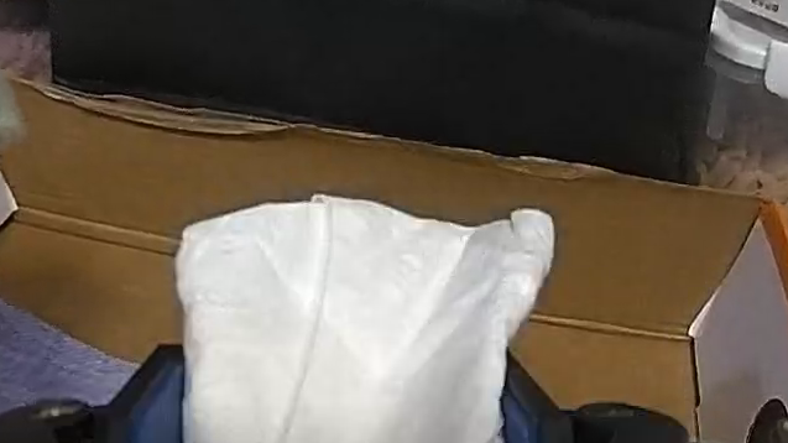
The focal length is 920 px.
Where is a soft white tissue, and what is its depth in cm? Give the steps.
Location: (348, 332)
Edges: (187, 399), (500, 419)
Apparent size = √((500 − 187)² + (419 − 399)²) = 314 px
Actual size ≈ 4.1 cm
Depth = focal length × actual size / apparent size = 920 × 4.1 / 314 = 12.0 cm
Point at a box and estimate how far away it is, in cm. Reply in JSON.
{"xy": [678, 298], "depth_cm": 32.8}
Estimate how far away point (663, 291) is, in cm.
32.8
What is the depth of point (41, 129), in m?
0.36
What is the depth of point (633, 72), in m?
0.30
